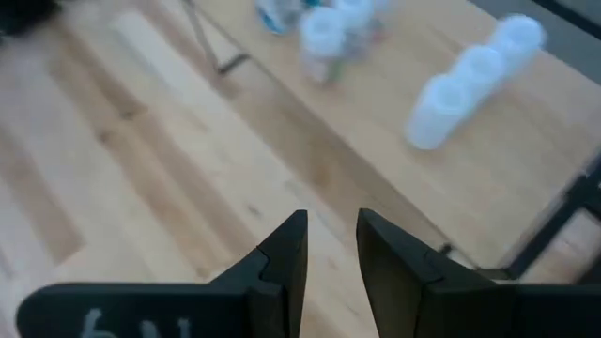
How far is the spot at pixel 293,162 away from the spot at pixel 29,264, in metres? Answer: 0.367 metres
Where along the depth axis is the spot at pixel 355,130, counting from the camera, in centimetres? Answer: Roughly 26.1 centimetres.
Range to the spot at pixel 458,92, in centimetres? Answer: It's about 20.8 centimetres away.
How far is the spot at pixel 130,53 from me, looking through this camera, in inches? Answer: Roughly 19.4 inches from the viewpoint.
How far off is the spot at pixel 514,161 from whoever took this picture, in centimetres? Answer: The depth is 24.4 centimetres.
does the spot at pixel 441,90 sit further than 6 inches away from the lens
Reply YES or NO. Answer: YES
